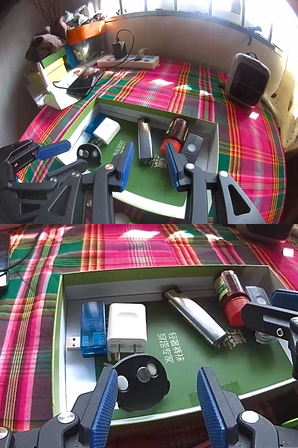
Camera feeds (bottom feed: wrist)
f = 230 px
deeper object, the white charger at 127,327 vs the black round disc at 143,386: the white charger
deeper object, the blue USB stick at 93,328 vs the silver lighter at 194,317: the silver lighter
the red cap at 234,312 → the blue USB stick at 93,328 length: 13 cm
the blue USB stick at 93,328 width across: 2 cm
